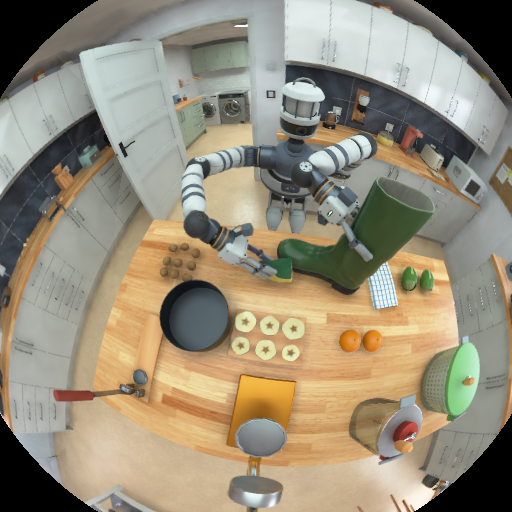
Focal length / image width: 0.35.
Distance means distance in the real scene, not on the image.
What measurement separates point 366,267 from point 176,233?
25.56 inches

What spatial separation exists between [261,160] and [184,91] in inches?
167.97

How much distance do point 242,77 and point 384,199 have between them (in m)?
5.005

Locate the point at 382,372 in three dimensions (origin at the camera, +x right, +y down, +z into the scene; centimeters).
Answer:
(38.2, 35.1, 37.2)

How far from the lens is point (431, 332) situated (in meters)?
0.404

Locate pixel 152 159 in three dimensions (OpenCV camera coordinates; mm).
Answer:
(-1046, -975, 1444)

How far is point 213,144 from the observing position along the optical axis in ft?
9.733

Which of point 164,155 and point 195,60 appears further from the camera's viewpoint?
point 195,60

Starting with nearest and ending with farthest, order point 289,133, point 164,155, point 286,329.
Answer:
point 286,329, point 289,133, point 164,155

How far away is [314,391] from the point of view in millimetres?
373

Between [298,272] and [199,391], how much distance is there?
0.458 meters

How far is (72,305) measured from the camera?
42.53 inches

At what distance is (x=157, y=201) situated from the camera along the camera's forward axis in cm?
173.2

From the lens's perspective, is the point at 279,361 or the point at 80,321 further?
the point at 80,321

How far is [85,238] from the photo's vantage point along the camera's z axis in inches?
48.72

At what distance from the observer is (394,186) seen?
268mm

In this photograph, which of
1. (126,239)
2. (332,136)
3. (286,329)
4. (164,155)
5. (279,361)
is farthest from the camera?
(126,239)

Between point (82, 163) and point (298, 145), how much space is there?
2290 mm

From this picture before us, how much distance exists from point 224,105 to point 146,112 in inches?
116.21

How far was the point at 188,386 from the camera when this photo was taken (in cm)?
38.5

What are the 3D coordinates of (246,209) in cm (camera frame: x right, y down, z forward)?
(-10.5, -51.5, 196.2)

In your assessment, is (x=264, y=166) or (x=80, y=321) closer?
(x=264, y=166)

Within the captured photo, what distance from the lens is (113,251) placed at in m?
1.734
